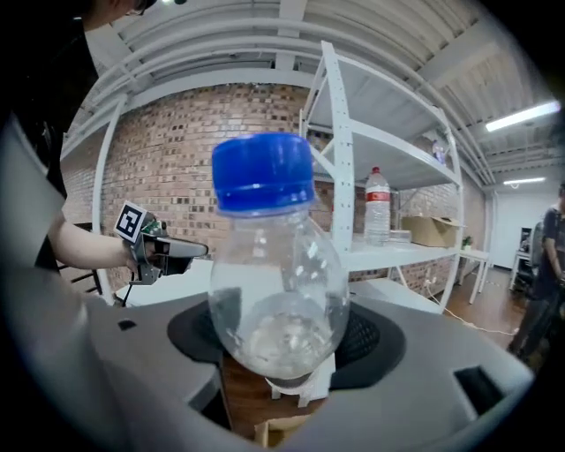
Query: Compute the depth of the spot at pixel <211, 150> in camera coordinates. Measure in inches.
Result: About 35.7 in.
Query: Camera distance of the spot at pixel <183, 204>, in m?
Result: About 0.910 m.
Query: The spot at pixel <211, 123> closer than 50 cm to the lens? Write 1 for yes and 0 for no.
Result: 0
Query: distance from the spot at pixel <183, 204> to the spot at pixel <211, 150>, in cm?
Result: About 48.3 cm.
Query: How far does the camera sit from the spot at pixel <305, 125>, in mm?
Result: About 886 mm.
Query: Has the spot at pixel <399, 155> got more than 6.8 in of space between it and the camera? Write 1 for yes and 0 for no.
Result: 1
